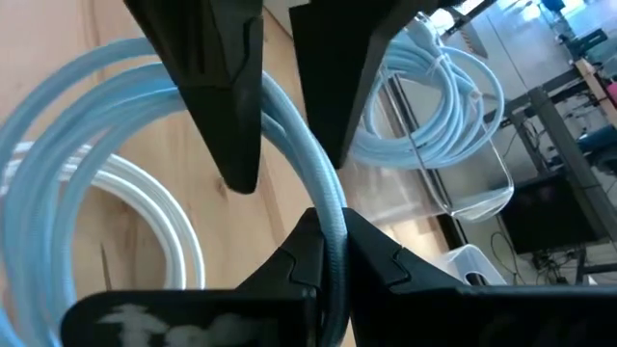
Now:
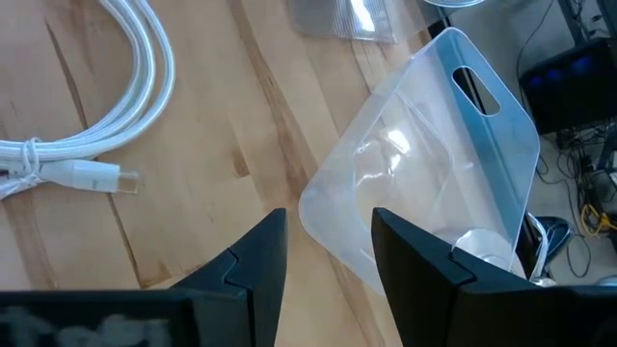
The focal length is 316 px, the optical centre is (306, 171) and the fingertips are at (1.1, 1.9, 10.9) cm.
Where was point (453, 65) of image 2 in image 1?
[466, 268]
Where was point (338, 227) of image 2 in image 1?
out of view
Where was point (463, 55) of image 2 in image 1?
[476, 264]
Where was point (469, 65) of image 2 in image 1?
[480, 270]
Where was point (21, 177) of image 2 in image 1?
out of view
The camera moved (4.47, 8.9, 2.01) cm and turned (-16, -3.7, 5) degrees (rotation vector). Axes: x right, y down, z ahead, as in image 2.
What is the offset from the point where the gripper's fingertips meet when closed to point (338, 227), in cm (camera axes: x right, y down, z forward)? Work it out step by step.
Same point in image 1: out of view, so can't triangulate
Depth ≈ 24.1 cm
Right of the camera = (x − centre x) × depth / focal length = (338 − 306) × 24.1 / 316 = 2.4 cm
Down from the camera = (y − centre y) × depth / focal length = (227 − 171) × 24.1 / 316 = 4.3 cm
Offset = (right, down, depth) − fingertips = (2.4, 4.3, 24.1) − (1.1, 1.9, 10.9) = (1.3, 2.4, 13.2) cm
Would closing now pinch that exact spot? no
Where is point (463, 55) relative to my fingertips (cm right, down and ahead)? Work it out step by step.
Same point in image 1: (476, 264)
Lens distortion: small
With the camera's turn undone = (476, 264) rotated by (16, 3.7, -5) degrees = (500, 159)
Shift in y = 159 − 55 = 104 px
Pixels from centre = 159 − 171 = -12 px
Depth = (focal length × move down − pixels from centre × move ahead) / shift = (316 × 8.9 − (-12) × 2.01) / 104 = (2812.4 − (-24.12)) / 104 = 2836.52 / 104 = 27.3 cm
Right of the camera ≈ 13.8 cm
Down from the camera ≈ -10.1 cm
Offset = (right, down, depth) − fingertips = (13.8, -10.1, 27.3) − (1.1, 1.9, 10.9) = (12.7, -12.0, 16.4) cm
Would closing now pinch that exact spot? no
